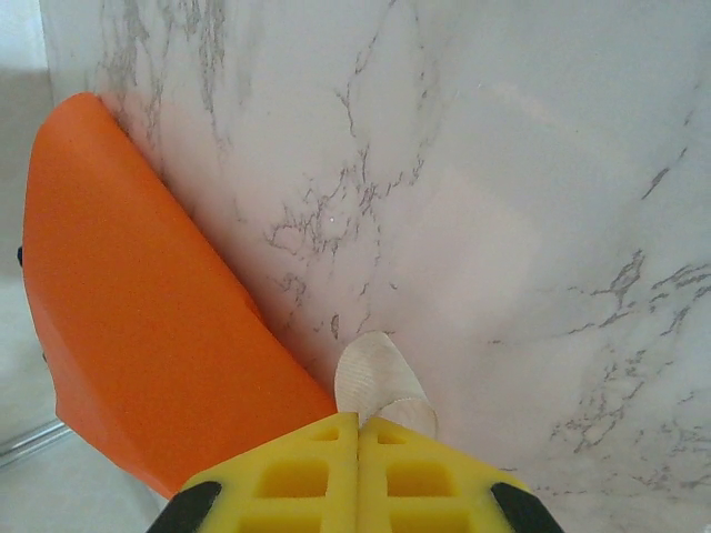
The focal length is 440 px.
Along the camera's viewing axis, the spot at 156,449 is 207 millimeters out.
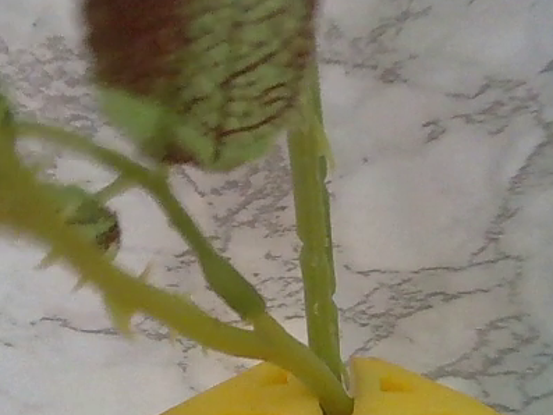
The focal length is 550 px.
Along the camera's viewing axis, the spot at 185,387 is 109 millimeters out.
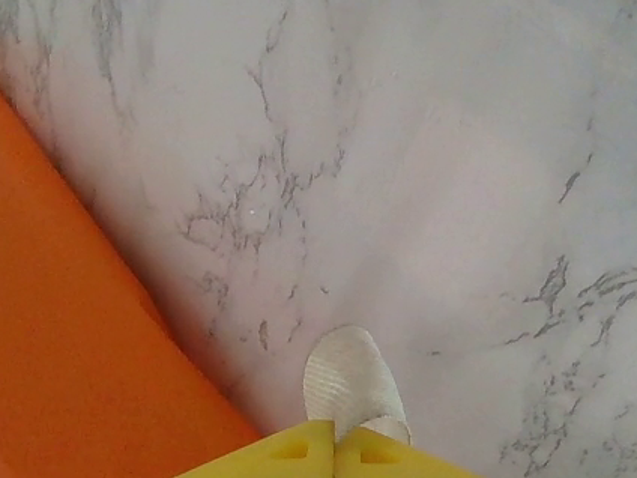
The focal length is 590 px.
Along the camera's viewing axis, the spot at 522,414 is 167 millimeters out.
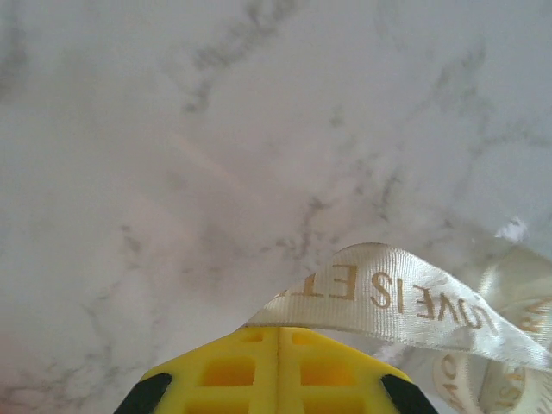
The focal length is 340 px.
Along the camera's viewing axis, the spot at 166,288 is 170 millimeters out.
